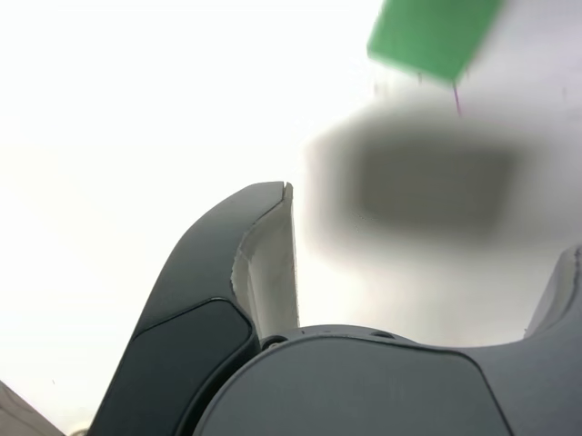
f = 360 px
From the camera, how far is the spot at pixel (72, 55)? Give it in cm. ~21.4 centimeters
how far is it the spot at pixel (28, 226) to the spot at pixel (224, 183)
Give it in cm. ~18.8 centimeters
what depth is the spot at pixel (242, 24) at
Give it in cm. ~18.6 centimeters
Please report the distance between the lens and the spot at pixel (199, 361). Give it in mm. ~64 millimeters
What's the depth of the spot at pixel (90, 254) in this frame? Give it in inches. ~11.8 inches
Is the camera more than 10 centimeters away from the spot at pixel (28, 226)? yes
